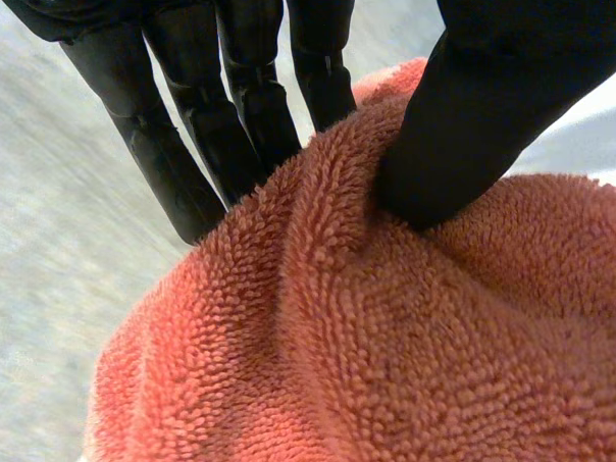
[INFO] the table at (x=41, y=277) to the point at (x=387, y=44) dist (cm): 79.3
[INFO] nearer of the point at (x=387, y=44) and the point at (x=82, y=346): point at (x=82, y=346)
[INFO] Distance (the point at (x=28, y=99), the point at (x=74, y=363)) (cm): 37.5
[INFO] distance camera to the table at (x=41, y=277) (cm): 54.7
[INFO] viewer distance to the point at (x=33, y=136) (cm): 55.1
